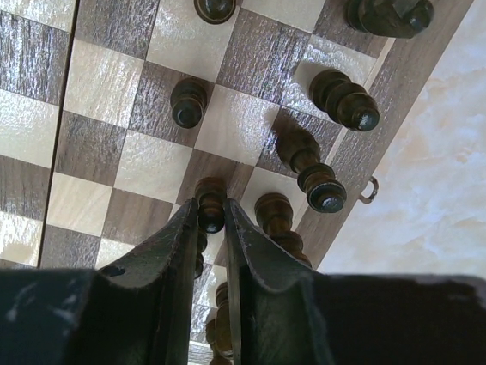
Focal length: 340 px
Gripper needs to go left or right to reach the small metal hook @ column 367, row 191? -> right
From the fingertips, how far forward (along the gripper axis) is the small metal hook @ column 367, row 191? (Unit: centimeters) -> 2.1 centimeters
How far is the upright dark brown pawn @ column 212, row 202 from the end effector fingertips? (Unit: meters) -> 0.004 meters
